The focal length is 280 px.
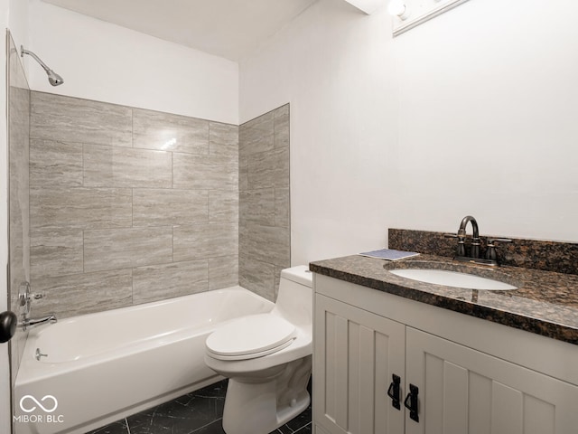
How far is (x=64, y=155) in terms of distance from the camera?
6.65 feet

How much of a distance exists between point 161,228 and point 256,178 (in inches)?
36.8

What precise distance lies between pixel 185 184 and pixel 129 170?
451 millimetres

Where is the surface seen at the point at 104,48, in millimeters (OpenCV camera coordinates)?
(-1414, -1289, 2150)

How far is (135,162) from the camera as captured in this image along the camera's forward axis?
90.4 inches

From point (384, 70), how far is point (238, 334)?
5.42 ft

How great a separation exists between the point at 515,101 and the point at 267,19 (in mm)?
1805

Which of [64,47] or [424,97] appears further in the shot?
[64,47]

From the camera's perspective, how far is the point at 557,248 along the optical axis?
985mm

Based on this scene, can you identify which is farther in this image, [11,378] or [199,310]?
[199,310]

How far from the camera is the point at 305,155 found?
206cm

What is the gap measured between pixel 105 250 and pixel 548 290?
8.47ft

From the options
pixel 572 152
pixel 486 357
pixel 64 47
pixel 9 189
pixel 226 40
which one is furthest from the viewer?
pixel 226 40

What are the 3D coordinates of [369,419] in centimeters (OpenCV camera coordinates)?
(28, 69, 96)

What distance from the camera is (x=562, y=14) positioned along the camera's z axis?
99 cm

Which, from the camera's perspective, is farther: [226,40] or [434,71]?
[226,40]

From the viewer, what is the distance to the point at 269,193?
243cm

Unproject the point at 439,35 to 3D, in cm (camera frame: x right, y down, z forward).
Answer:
(70, -84, 131)

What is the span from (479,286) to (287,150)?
5.19 ft

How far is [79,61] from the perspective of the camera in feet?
6.75

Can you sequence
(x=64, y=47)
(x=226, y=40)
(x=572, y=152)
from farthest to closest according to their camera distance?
(x=226, y=40)
(x=64, y=47)
(x=572, y=152)

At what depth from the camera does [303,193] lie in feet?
6.89

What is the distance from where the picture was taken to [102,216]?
7.14ft
